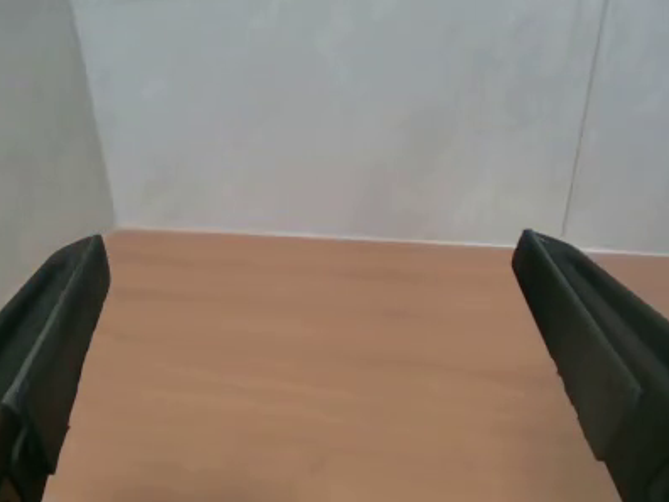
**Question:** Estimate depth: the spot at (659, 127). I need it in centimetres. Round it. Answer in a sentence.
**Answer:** The spot at (659, 127) appears at a camera distance of 81 centimetres.

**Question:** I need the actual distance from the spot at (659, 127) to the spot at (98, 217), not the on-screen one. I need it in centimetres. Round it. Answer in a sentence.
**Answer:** The 3D distance between the spot at (659, 127) and the spot at (98, 217) comes to 89 centimetres.

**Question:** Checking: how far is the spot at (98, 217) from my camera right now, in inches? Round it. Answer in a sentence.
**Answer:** The spot at (98, 217) is at a depth of 38 inches.

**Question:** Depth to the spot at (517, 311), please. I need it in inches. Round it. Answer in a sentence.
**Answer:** The distance between the lens and the spot at (517, 311) is 29 inches.

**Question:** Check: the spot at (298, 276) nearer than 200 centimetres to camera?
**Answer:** Yes

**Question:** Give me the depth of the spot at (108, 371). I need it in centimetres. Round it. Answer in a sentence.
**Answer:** The depth of the spot at (108, 371) is 61 centimetres.

